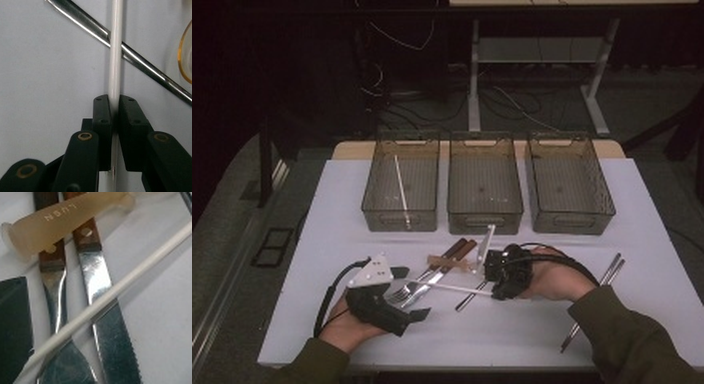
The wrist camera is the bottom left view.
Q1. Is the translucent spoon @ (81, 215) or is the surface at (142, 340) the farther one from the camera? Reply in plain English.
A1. The translucent spoon @ (81, 215), I'd say.

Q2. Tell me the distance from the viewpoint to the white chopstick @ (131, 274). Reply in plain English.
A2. Roughly 16.5 centimetres.

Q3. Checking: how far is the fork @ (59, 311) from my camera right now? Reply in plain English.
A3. Approximately 15.0 centimetres.

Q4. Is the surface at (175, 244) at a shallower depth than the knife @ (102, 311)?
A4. no

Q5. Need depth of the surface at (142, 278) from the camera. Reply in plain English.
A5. About 16.5 centimetres from the camera.

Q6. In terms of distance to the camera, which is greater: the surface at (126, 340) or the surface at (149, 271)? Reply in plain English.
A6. The surface at (149, 271) is deeper.

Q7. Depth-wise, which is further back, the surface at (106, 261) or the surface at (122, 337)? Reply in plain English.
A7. The surface at (106, 261), by depth.

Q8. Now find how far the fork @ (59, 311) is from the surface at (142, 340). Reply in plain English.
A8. Approximately 4.1 centimetres.

